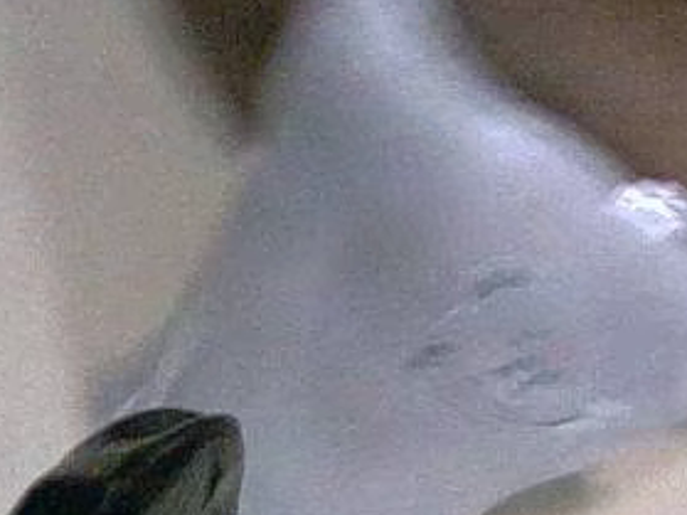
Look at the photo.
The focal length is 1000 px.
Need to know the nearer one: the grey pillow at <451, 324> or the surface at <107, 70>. grey pillow at <451, 324>
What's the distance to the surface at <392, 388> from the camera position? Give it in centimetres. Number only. 49.7
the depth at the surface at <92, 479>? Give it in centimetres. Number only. 8.1
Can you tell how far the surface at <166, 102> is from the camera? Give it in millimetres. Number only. 844
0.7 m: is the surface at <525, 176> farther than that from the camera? Nope
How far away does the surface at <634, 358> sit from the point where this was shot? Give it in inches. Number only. 17.5
